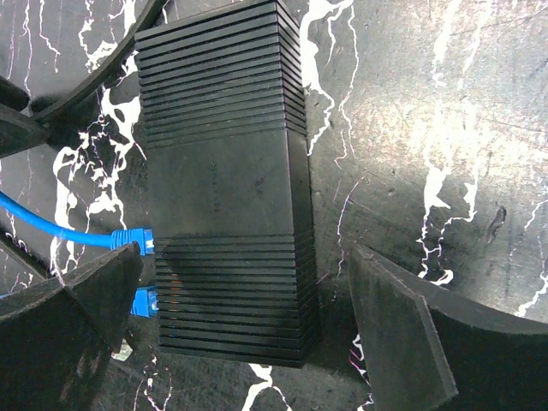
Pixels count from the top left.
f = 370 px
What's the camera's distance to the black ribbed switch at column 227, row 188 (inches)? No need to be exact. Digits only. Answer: 6
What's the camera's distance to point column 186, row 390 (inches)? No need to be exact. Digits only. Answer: 7
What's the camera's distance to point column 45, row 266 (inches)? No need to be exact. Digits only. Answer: 9
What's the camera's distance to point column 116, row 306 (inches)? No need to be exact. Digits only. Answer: 5
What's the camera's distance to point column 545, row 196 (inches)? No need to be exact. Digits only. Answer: 5
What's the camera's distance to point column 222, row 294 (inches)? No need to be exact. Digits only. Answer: 6
